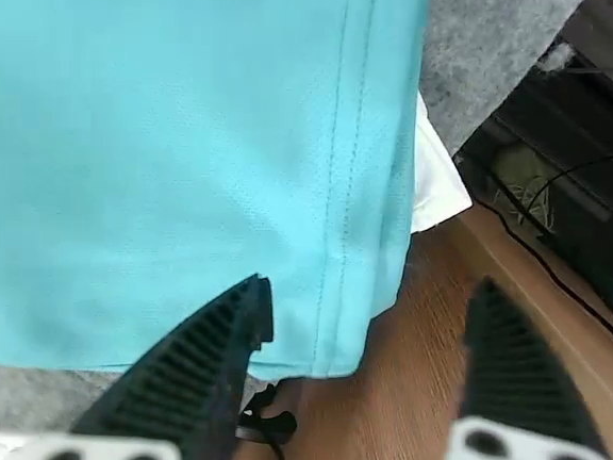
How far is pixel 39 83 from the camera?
0.142 meters

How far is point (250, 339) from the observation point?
0.383 ft

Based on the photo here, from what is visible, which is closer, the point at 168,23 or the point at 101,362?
the point at 168,23

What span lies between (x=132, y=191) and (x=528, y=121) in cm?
87.9

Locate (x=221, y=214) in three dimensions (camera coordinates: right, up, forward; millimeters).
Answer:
(-28, 5, 158)

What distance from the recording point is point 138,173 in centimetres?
15.4

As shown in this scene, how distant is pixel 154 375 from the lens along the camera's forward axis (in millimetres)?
93

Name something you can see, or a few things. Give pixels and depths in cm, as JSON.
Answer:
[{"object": "teal shirt", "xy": [162, 134], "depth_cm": 14.8}]

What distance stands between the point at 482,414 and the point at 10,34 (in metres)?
0.154

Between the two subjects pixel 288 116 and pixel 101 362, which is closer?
pixel 288 116

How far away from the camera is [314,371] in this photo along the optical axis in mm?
180

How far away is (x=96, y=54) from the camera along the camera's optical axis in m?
0.138

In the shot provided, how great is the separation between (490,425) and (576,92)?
3.051 ft

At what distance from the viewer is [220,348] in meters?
0.102

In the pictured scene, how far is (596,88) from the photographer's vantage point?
84.6 centimetres

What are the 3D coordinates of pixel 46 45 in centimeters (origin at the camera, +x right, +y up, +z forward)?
(-7.4, 5.3, 13.8)

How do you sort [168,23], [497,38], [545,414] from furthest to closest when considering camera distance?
[497,38] → [168,23] → [545,414]

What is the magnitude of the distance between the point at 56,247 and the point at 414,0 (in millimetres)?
135
